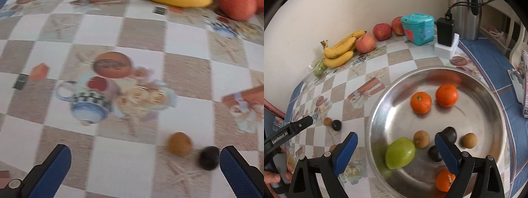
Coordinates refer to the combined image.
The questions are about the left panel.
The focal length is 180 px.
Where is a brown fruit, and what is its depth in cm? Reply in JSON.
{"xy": [179, 144], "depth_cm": 17.1}
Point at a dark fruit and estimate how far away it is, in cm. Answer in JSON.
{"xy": [209, 158], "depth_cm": 16.6}
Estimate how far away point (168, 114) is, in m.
0.207
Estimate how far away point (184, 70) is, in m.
0.233
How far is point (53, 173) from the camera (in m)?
0.081
